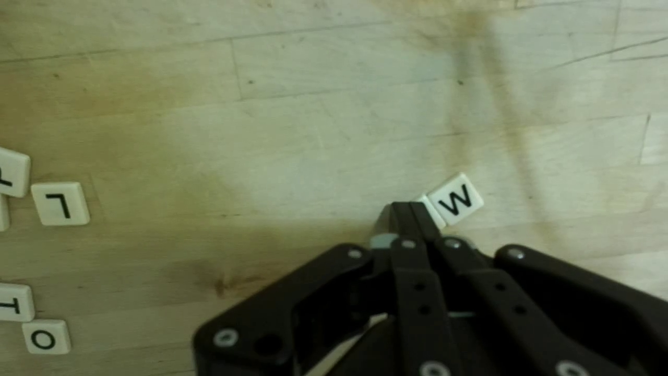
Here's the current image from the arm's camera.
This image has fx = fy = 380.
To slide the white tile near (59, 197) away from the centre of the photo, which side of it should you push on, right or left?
Right

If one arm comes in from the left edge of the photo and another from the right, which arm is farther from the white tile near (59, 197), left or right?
Right

